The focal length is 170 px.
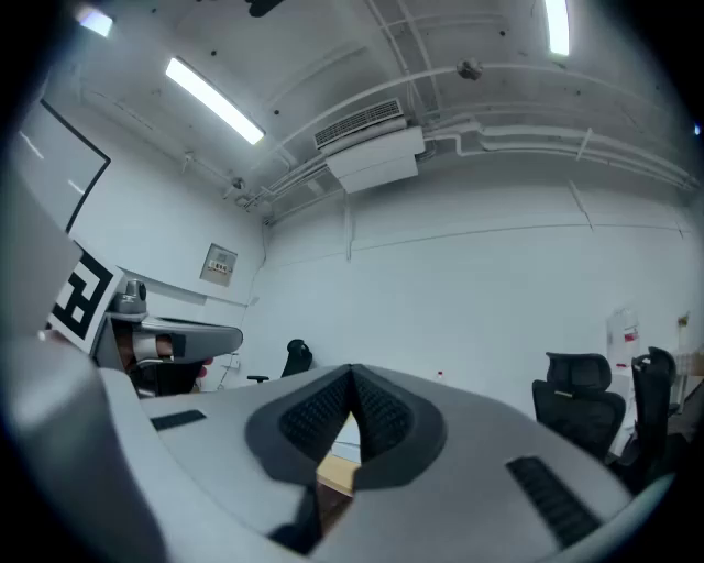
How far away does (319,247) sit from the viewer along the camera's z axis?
2.099 metres

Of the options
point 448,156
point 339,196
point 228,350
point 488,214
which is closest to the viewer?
point 228,350

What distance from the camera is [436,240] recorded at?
140.5 centimetres

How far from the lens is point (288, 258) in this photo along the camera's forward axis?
2.339 metres

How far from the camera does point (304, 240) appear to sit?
90.96 inches

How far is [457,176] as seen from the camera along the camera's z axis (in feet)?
4.911

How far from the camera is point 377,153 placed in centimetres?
136.7

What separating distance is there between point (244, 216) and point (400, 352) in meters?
3.025

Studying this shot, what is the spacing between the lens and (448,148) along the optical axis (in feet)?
5.064

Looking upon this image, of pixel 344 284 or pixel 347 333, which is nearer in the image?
pixel 347 333

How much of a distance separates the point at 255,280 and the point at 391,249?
2.211 meters

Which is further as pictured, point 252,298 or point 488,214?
point 252,298

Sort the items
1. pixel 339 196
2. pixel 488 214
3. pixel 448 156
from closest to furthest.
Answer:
pixel 488 214 < pixel 448 156 < pixel 339 196

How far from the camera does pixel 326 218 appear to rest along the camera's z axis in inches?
88.34

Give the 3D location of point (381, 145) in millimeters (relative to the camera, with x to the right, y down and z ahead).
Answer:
(263, -1262, 1283)

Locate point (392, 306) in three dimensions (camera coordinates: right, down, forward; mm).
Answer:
(343, 220, 1418)

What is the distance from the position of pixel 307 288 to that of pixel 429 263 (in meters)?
1.380

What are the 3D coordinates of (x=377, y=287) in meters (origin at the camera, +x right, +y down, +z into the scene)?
(0.234, 0.060, 1.540)

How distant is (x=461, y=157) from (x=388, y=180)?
1006mm

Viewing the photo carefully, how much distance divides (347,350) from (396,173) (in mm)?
1872

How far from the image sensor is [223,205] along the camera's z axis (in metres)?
2.095

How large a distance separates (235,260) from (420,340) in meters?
2.700

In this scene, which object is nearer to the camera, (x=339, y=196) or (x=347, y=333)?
(x=347, y=333)
